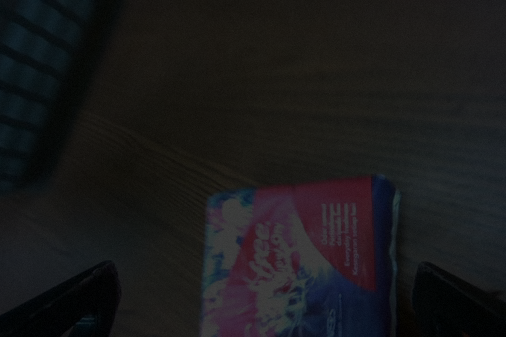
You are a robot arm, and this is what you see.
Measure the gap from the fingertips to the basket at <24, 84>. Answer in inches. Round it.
About 16 in
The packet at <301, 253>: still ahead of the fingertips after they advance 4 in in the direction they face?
Nope
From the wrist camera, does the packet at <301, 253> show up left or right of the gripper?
Right
